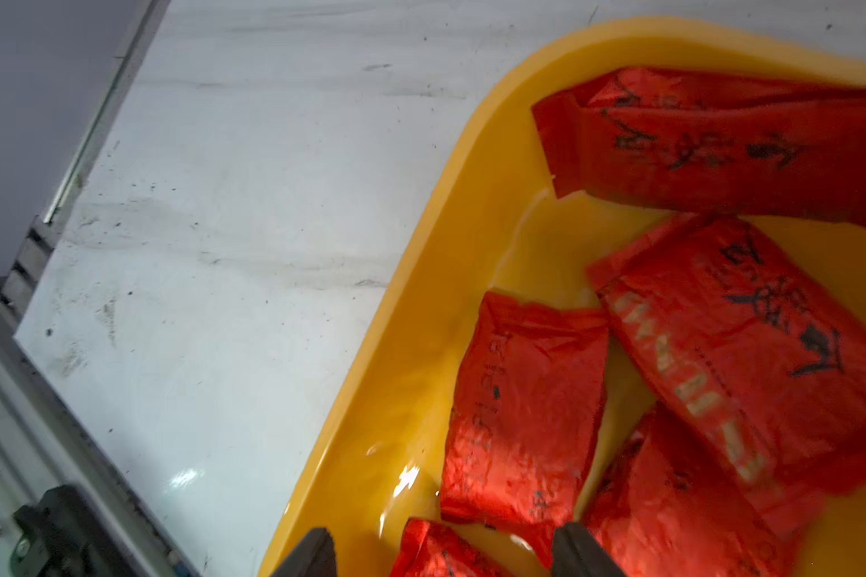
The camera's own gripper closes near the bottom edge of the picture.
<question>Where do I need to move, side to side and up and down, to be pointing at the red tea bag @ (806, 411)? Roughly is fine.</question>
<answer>0.11 m right, 0.02 m up.</answer>
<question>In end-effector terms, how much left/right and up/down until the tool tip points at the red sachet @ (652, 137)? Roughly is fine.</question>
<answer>0.06 m right, 0.09 m up.</answer>
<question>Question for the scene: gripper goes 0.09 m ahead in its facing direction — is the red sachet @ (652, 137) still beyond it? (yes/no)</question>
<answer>No.</answer>
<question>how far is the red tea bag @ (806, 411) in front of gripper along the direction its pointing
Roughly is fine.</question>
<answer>0.03 m.</answer>
